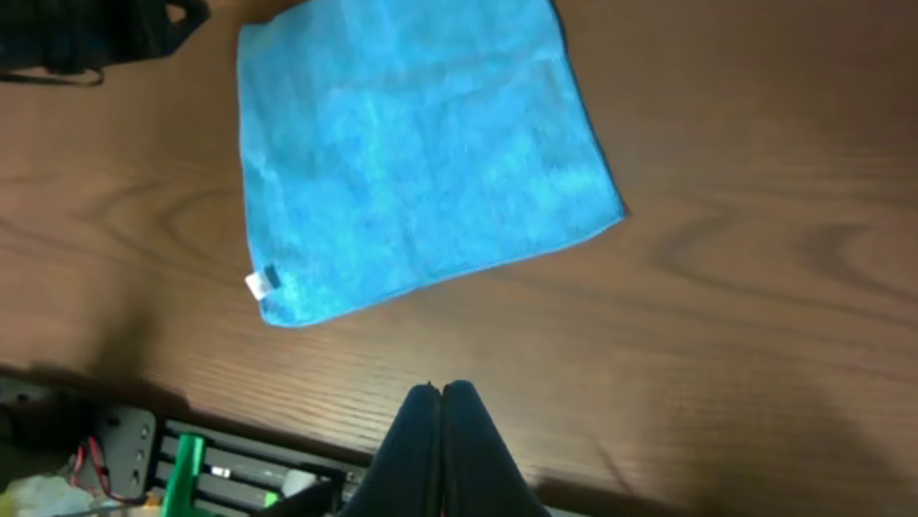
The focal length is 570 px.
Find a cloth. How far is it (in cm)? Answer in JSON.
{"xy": [426, 174], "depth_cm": 45.9}
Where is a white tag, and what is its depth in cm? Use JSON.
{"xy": [259, 287], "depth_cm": 47.8}
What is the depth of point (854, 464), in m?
0.336
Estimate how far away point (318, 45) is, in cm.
51.9
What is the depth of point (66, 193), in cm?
58.5
